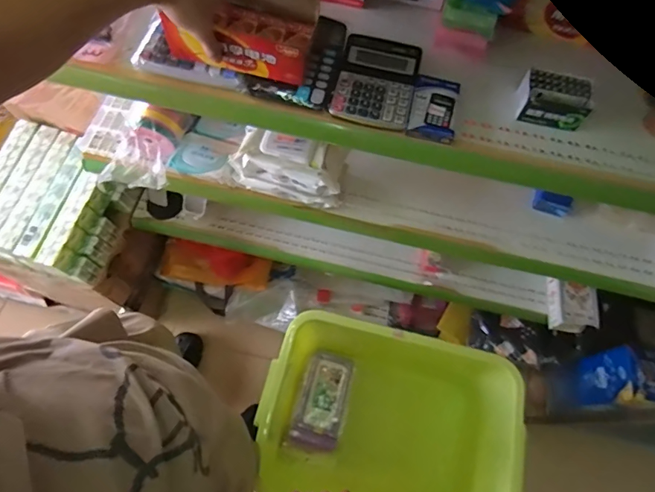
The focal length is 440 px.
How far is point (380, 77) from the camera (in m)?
0.63
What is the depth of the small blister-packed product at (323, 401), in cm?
112.5
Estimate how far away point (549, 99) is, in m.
0.61
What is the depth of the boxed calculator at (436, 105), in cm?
63.4
